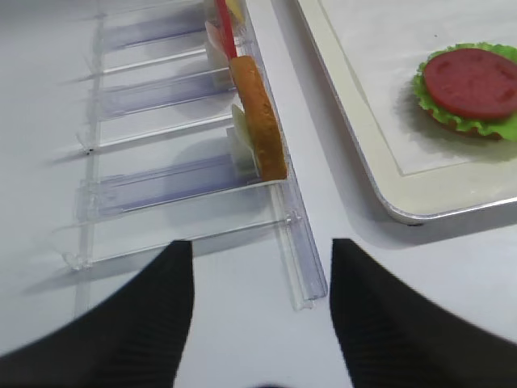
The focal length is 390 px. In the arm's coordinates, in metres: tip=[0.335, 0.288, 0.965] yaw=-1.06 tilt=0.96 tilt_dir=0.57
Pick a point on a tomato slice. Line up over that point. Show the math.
Tomato slice: pixel (471, 82)
Where the gripper would land: (279, 357)
Error right in the image ≈ 0.167 m
Error up in the image ≈ 0.202 m
Image right, in the arm's axes = (cos(yaw), sin(yaw)) = (cos(-1.06), sin(-1.06)) = (0.489, -0.872)
Image up, in the arm's axes = (-sin(yaw), cos(yaw)) = (0.872, 0.489)
Move = error right · image right + error up · image up = 0.167 · (0.489, -0.872) + 0.202 · (0.872, 0.489) = (0.258, -0.047) m
Goal = tip + move = (0.335, 0.288) + (0.258, -0.047) = (0.593, 0.241) m
Length of the move = √(0.258² + (-0.047)²) = 0.262 m
Lined up before the move (within 0.02 m)? 0.262 ≥ 0.02, so no
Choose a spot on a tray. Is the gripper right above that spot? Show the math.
Tray: pixel (480, 183)
Where the gripper would land: (279, 357)
Error right in the image ≈ 0.160 m
Error up in the image ≈ 0.120 m
Image right, in the arm's axes = (cos(yaw), sin(yaw)) = (cos(-1.06), sin(-1.06)) = (0.489, -0.872)
Image up, in the arm's axes = (-sin(yaw), cos(yaw)) = (0.872, 0.489)
Move = error right · image right + error up · image up = 0.160 · (0.489, -0.872) + 0.120 · (0.872, 0.489) = (0.183, -0.081) m
Goal = tip + move = (0.335, 0.288) + (0.183, -0.081) = (0.518, 0.207) m
Length of the move = √(0.183² + (-0.081)²) = 0.200 m
Lined up (within 0.02 m)? 0.200 ≥ 0.02, so no
